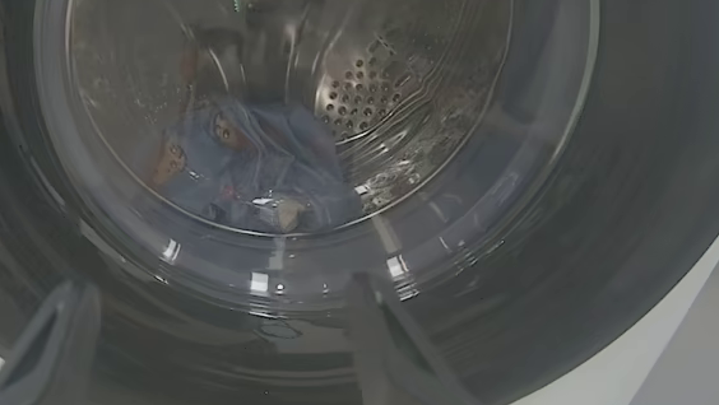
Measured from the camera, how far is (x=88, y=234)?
344mm

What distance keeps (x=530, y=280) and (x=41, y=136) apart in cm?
29.0

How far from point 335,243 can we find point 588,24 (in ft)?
0.661

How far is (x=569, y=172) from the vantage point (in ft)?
1.227

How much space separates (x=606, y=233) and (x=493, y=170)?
0.228ft

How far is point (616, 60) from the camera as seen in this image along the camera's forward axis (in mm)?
343

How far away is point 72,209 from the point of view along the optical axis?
33.7 centimetres

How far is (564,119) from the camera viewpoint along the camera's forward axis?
1.206ft

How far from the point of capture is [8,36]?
0.286 meters

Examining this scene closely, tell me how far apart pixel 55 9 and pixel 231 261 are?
0.194m

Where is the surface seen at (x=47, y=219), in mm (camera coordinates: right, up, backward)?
(-173, -11, -326)

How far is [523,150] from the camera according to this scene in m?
0.387

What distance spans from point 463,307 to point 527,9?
0.175 meters

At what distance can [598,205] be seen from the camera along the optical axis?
1.227 ft

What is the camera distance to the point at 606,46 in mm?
341

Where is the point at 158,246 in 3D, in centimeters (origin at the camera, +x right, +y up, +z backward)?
(-12.4, -2.8, -37.6)

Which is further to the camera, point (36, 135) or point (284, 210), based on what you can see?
point (284, 210)

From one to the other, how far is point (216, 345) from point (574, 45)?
0.858ft

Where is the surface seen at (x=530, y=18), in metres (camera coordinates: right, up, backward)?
(0.091, 0.099, -0.355)
